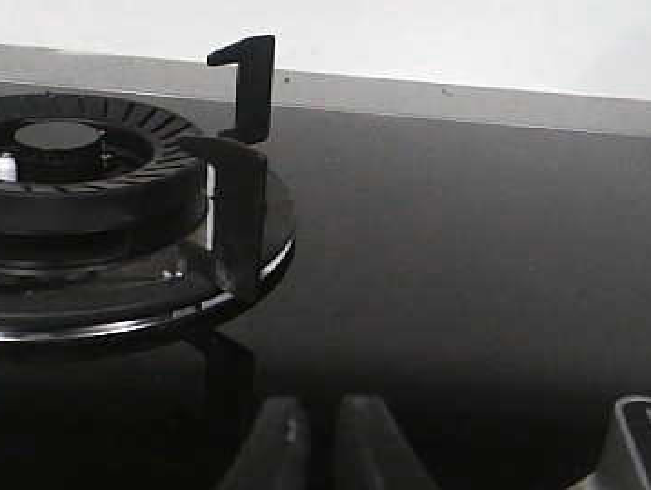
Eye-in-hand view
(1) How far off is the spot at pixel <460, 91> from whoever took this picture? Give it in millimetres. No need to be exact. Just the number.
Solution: 584
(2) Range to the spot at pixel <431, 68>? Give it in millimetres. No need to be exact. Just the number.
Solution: 593
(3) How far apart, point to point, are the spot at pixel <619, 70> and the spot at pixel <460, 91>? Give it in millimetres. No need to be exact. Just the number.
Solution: 110
